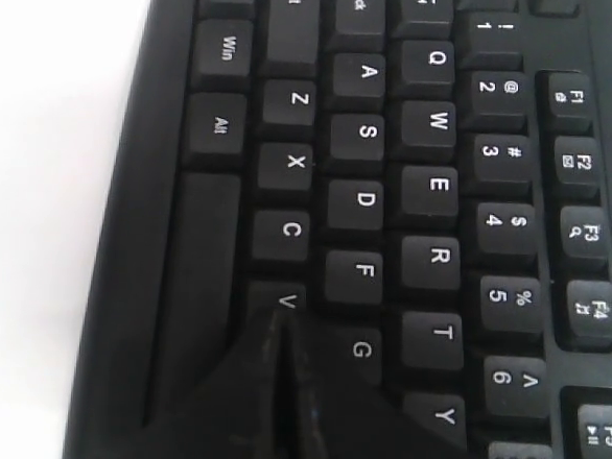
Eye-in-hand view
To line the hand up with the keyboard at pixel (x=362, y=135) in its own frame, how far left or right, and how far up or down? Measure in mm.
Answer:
It's 22 mm right and 49 mm up in the gripper's frame.
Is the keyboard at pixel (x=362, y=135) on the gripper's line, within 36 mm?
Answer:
No.
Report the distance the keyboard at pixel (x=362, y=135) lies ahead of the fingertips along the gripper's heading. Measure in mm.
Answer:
It's 39 mm.
